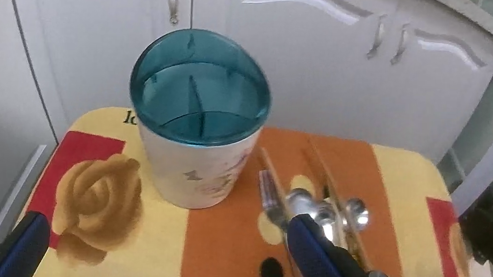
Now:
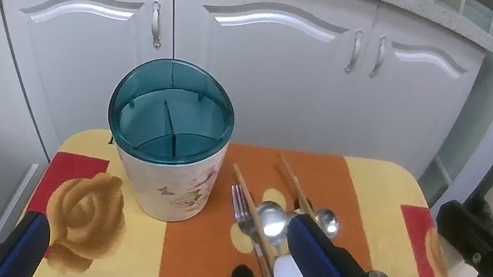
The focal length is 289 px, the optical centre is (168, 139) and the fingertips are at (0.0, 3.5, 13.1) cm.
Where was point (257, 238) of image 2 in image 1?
[286, 228]
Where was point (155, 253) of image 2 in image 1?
[177, 244]
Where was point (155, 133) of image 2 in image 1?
[181, 110]
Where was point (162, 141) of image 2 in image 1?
[189, 119]
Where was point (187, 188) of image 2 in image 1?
[217, 172]
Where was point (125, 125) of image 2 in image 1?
[148, 101]
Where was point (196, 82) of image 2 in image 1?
[225, 56]
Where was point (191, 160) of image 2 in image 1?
[225, 141]
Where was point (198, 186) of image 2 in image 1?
[228, 171]
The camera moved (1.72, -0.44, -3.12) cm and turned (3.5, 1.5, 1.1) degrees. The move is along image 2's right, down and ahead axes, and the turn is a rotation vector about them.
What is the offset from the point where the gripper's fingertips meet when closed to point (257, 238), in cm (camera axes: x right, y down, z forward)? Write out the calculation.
Match in image 1: (286, 228)
Lens distortion: too large to triangulate
Depth by eye ≈ 30.0 cm
Right of the camera ≈ 10.0 cm
Down from the camera ≈ 11.1 cm
From the fingertips = (right, down, depth) - fingertips = (10.0, 11.1, 30.0) - (0.0, 3.5, 13.1) = (10.0, 7.6, 16.9) cm
Between the fingers? no
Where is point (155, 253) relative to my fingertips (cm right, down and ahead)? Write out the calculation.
Match in image 1: (177, 244)
Lens distortion: small
With the camera's turn undone = (177, 244) rotated by (-3.5, -1.5, -1.1) degrees = (172, 264)
Disparity in x = 172 - 155 = 17 px
Pixels from centre = 172 - 168 = 4 px
Depth = (focal length * move right - pixels from centre * move ahead) / disparity = (289 * 1.72 - 4 * (-3.12)) / 17 = (497.08 - (-12.48)) / 17 = 509.56 / 17 = 30.0 cm
Right of the camera ≈ -1.3 cm
Down from the camera ≈ 12.5 cm
From the fingertips = (right, down, depth) - fingertips = (-1.3, 12.5, 30.0) - (0.0, 3.5, 13.1) = (-1.3, 9.0, 16.9) cm
Between the fingers? no
